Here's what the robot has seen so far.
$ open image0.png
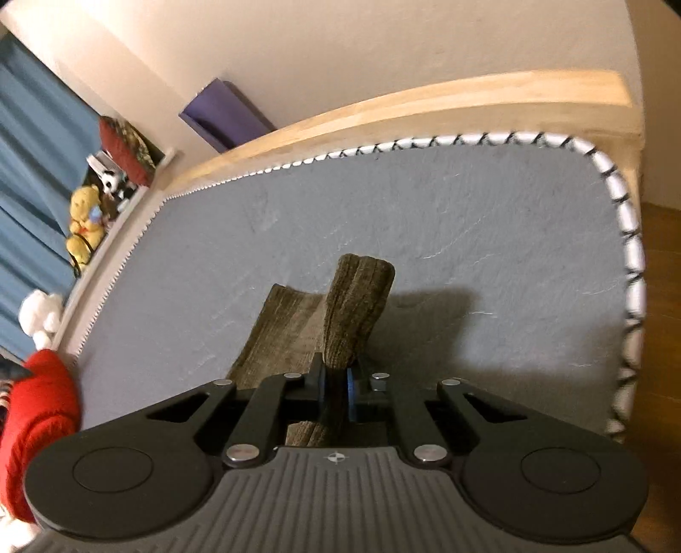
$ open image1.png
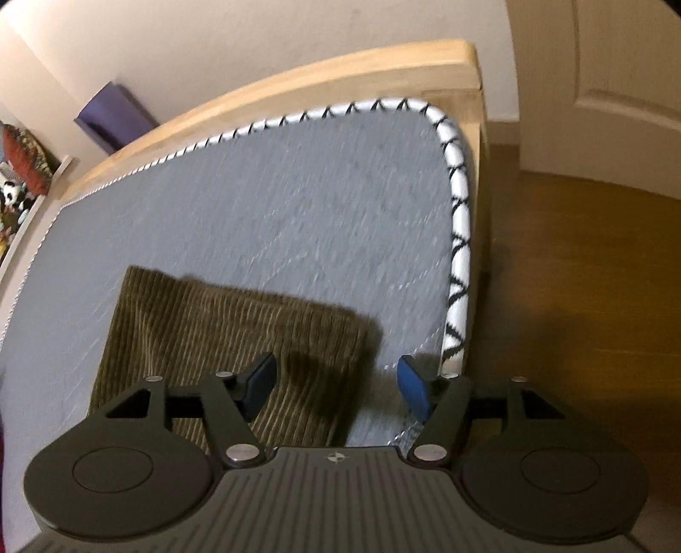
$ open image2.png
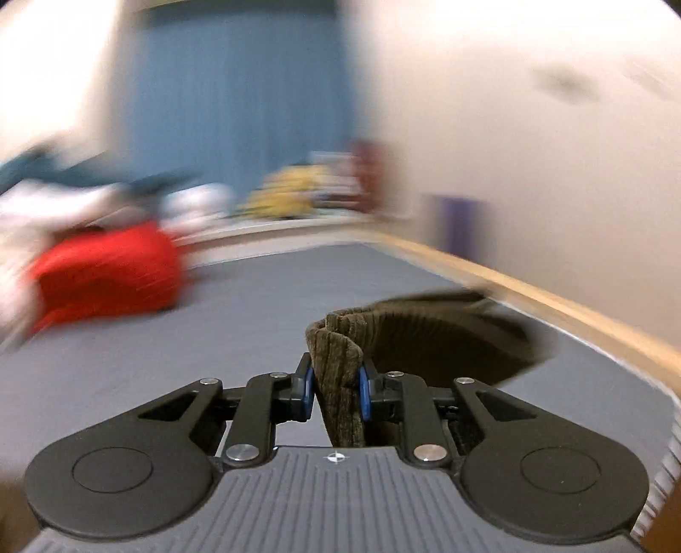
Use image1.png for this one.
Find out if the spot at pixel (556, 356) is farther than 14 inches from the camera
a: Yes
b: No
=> a
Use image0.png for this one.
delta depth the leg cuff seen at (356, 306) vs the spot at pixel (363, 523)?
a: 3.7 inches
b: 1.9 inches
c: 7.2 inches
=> a
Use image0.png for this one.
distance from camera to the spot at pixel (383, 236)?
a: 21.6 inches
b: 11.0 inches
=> b
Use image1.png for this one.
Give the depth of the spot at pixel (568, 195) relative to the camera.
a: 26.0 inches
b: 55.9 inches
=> a
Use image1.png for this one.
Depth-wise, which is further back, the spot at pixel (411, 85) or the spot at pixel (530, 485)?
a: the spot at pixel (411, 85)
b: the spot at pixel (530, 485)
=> a
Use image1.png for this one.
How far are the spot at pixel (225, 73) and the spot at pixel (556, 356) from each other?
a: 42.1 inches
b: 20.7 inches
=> a
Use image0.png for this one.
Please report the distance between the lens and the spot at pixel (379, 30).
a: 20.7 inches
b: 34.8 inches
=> a
